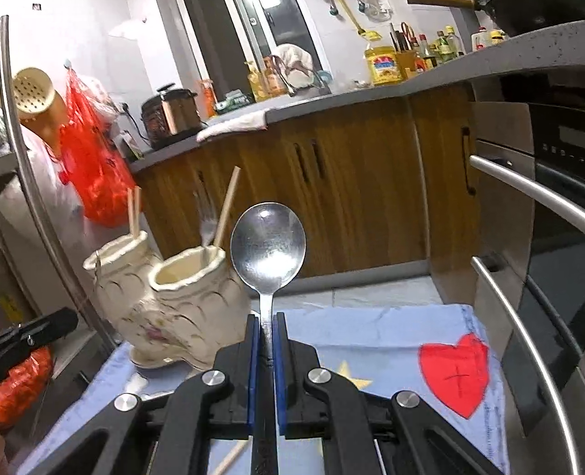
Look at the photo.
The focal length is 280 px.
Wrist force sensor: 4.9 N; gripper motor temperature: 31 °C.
1. What is the distance between the large steel spoon located at (269, 248) and the spot at (409, 239), measured point to point? No need to be exact.
1051 millimetres
2. What depth would a depth sensor at the camera report for the large steel spoon located at (269, 248)? No need to be exact.
147 millimetres
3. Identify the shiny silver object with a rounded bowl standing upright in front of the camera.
It is a metal spoon.
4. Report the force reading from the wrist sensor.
4.9 N
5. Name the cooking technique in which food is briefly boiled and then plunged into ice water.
Blanching
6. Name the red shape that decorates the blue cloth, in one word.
Heart
7. Report the depth value at the holder located at (170, 293). No need to be exact.
224 millimetres
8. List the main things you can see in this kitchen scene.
There is a metal spoon, cream utensil pots, a red plastic bag, wooden cabinets, a countertop with bottles and a blue cloth with a red heart.
